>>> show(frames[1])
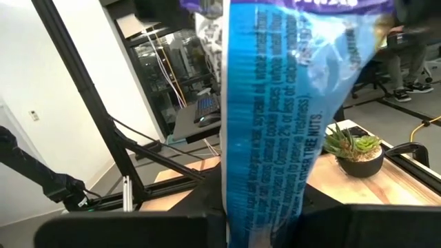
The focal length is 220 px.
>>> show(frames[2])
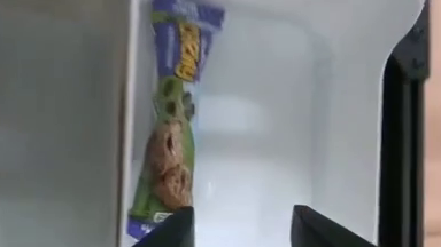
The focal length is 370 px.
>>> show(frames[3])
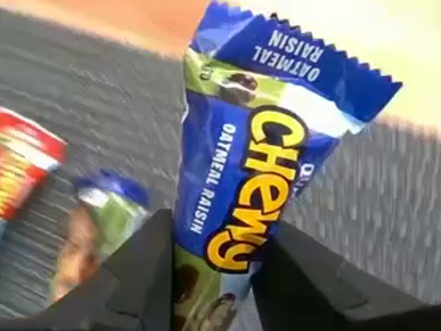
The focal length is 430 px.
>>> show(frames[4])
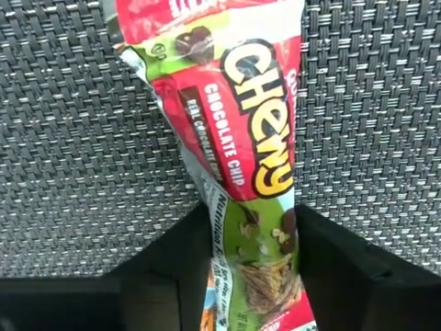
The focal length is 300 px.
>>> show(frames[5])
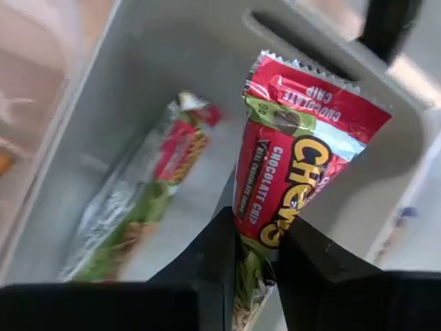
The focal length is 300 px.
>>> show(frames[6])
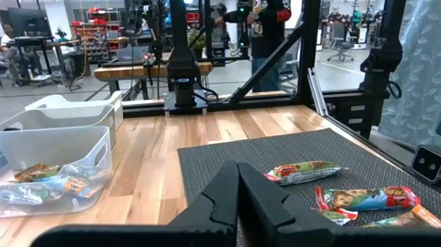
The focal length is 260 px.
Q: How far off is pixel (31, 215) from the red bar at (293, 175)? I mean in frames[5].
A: 0.5 feet.
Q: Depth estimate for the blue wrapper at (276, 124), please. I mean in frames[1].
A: 0.2 feet.
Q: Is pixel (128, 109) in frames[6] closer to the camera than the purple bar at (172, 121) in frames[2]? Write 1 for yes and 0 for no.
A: 0
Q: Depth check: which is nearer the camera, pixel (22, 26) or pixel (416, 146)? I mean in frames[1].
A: Pixel (416, 146).
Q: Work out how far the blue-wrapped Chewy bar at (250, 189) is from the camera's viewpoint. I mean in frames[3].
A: 0.3 feet.
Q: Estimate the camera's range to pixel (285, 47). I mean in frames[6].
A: 2.4 feet.
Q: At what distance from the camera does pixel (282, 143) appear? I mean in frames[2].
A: 0.8 feet.
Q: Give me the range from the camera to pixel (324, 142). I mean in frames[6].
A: 1.8 feet.
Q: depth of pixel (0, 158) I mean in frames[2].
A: 0.6 feet.
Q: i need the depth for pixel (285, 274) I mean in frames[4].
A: 0.3 feet.
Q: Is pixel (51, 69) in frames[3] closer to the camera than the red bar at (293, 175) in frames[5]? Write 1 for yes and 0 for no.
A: 0
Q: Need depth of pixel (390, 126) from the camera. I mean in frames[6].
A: 8.7 feet.
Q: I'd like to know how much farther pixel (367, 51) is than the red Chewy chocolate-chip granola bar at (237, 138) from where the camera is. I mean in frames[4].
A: 0.1 feet.
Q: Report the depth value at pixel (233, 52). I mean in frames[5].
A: 0.5 feet.
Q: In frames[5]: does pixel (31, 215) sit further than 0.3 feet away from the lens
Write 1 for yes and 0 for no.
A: 1
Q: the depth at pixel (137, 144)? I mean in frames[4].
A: 0.4 feet.
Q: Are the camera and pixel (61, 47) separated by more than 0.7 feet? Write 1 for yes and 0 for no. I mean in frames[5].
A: 0
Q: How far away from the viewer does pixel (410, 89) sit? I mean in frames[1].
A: 9.6 feet.
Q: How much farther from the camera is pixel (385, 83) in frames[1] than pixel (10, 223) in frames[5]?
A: 9.3 feet.
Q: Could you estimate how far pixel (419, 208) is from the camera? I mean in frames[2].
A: 0.9 feet.
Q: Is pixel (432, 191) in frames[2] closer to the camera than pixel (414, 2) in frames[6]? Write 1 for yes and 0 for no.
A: 1
